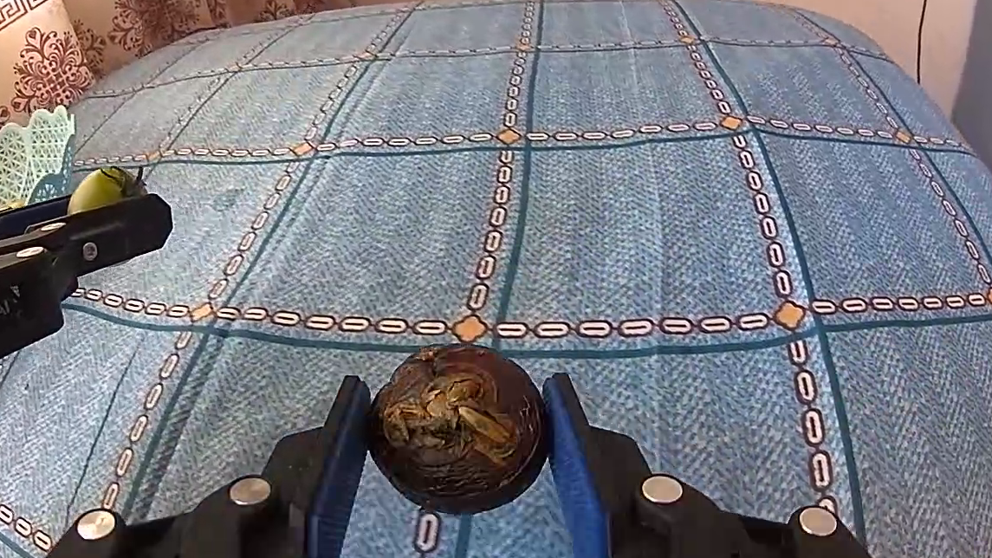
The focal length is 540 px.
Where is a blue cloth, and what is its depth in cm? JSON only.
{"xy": [713, 210], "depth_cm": 22.6}
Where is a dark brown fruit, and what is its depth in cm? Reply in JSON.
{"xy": [458, 433], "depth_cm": 10.3}
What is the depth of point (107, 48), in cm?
57.9
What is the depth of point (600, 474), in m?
0.082
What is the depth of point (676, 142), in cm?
26.4
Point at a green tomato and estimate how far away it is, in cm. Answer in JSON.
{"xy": [112, 184], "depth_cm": 15.2}
